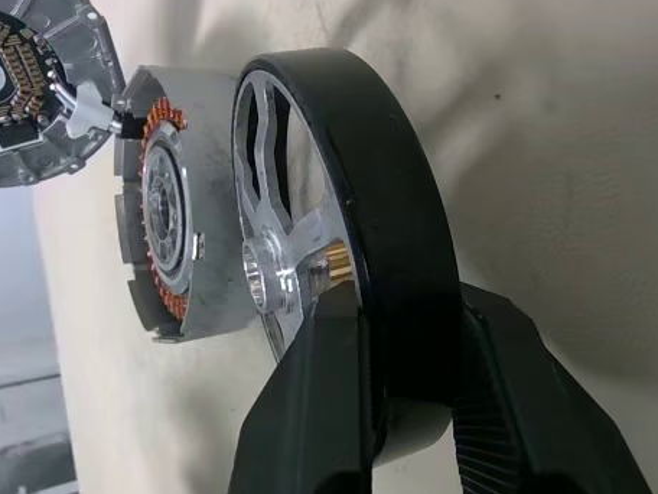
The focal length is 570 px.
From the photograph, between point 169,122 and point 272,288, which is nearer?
point 272,288

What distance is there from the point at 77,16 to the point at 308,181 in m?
0.096

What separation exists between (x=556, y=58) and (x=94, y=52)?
0.488ft

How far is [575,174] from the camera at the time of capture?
0.293ft

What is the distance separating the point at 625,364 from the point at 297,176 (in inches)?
3.24

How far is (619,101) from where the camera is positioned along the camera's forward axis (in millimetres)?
82

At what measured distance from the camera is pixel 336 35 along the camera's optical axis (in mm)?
142

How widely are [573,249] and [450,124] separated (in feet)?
0.117

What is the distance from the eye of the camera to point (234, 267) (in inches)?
6.75

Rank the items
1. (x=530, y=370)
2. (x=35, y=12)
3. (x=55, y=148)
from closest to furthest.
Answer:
(x=530, y=370)
(x=35, y=12)
(x=55, y=148)

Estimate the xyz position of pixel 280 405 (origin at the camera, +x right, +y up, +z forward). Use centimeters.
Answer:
(-0.6, -1.8, 6.6)

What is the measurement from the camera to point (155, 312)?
211 millimetres

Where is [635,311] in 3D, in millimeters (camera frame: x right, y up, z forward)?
(46, -10, 84)

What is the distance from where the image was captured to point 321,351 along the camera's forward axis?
0.069 meters

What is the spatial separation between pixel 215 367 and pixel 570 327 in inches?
7.33

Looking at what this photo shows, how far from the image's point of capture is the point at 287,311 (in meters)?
0.135

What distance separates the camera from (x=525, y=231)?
0.324ft

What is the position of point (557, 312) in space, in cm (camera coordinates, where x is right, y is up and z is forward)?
(3.8, -1.1, 9.5)

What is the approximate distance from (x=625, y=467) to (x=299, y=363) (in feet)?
0.125

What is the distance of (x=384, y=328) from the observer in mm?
74

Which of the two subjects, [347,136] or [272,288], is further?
[272,288]

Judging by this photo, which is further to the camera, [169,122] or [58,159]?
[58,159]

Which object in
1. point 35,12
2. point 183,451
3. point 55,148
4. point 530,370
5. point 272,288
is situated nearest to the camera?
point 530,370
